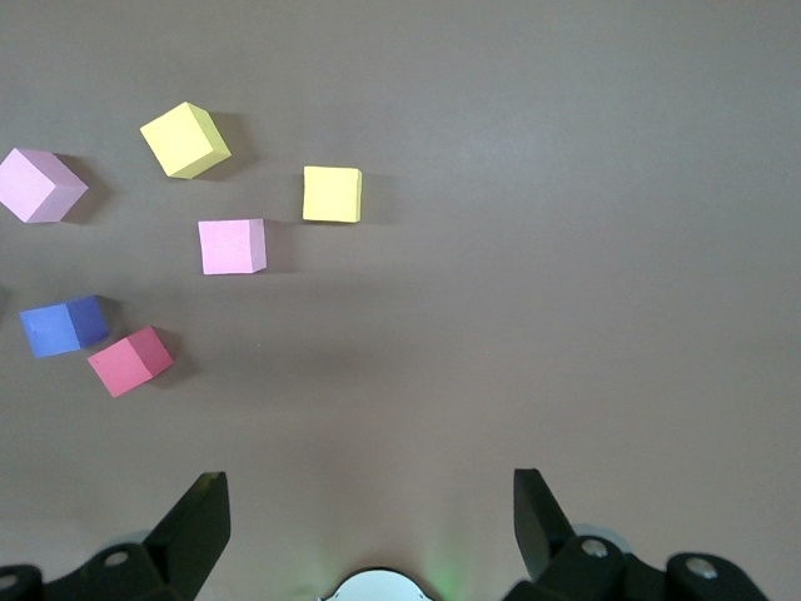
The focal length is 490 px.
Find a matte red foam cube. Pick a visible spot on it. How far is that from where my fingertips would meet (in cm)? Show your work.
Where the fingertips would meet: pixel (371, 478), depth ~ 16.4 cm
Matte red foam cube: pixel (134, 359), depth ~ 59.0 cm
Ahead = object depth - fingertip depth = 59.0 - 16.4 = 42.6 cm
Right of the fingertips ~ -31.9 cm
Down from the fingertips ~ 1.1 cm
Straight-line distance = sqrt(ahead**2 + right**2 + down**2) = sqrt(42.6**2 + (-31.9)**2 + 1.1**2) = 53.2 cm
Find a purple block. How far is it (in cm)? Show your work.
Pixel: (40, 188)
Opposite edges: (12, 212), (58, 159)
Size in the image = sqrt((58 - 12)**2 + (212 - 159)**2) = 70 px
True size ~ 8.3 cm
Distance from the camera = focal length * true size / size in the image = 490 * 8.3 / 70 = 58.1 cm
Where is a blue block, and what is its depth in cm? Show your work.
Pixel: (68, 326)
Opposite edges: (59, 304), (70, 351)
Size in the image = sqrt((70 - 59)**2 + (351 - 304)**2) = 48 px
True size ~ 5.9 cm
Distance from the camera = focal length * true size / size in the image = 490 * 5.9 / 48 = 60.2 cm
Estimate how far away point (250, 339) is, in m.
0.650
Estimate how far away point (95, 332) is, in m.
0.623
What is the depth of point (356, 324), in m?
0.644
